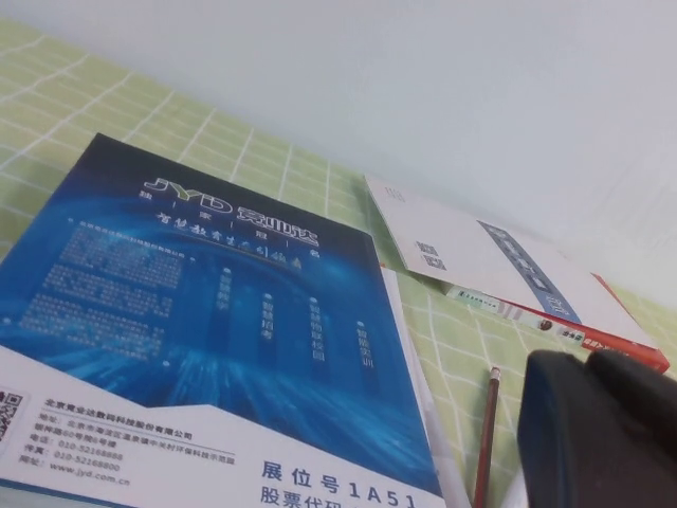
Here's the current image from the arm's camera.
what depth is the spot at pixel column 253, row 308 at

344 millimetres.

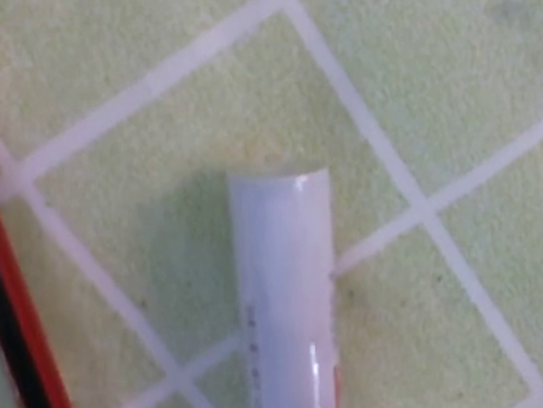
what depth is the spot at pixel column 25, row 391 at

142 millimetres.

